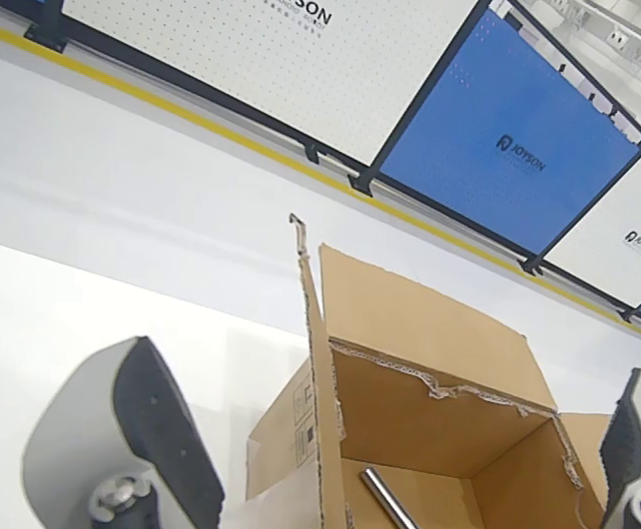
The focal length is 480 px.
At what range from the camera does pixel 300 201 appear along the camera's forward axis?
7.311 ft

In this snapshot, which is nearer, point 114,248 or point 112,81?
point 114,248

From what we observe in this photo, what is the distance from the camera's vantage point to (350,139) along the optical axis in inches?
98.71

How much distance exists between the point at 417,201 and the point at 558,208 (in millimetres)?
898

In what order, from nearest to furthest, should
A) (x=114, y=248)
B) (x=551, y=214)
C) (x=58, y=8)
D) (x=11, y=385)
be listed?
(x=11, y=385) → (x=114, y=248) → (x=58, y=8) → (x=551, y=214)

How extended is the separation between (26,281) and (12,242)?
0.96 metres

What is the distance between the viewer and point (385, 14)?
7.058ft

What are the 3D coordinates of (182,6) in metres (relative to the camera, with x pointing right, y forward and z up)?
(-0.531, 2.114, 0.995)

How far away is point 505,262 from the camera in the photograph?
9.957 ft

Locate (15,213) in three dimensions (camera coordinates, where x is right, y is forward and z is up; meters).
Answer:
(-0.798, 1.393, 0.128)

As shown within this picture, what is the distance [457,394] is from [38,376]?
0.38 m

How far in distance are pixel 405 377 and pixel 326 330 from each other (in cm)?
9.3

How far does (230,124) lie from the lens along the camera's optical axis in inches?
94.48

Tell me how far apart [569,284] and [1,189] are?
132.10 inches

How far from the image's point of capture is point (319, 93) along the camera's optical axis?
235.0cm

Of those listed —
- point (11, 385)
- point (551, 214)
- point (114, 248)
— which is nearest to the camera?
point (11, 385)

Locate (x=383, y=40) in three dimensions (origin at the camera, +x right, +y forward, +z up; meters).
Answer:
(0.279, 2.213, 0.961)

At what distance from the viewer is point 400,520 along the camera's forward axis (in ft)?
1.50

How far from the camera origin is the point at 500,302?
2565 mm

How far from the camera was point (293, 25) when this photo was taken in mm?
2169

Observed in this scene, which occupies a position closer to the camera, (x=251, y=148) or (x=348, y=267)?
(x=348, y=267)

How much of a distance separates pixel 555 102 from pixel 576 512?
2.44m
